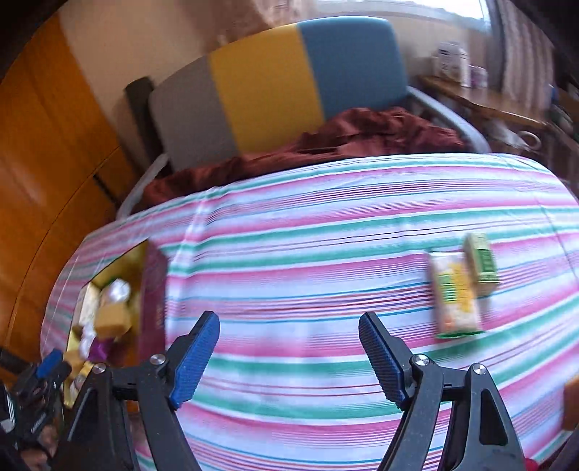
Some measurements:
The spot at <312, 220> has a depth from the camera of 31.5 cm.
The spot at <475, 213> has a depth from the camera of 24.1 cm.
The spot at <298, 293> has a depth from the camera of 25.2 cm.
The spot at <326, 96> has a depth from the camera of 69.2 cm.
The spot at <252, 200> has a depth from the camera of 38.0 cm.
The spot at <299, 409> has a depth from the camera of 17.2 cm.
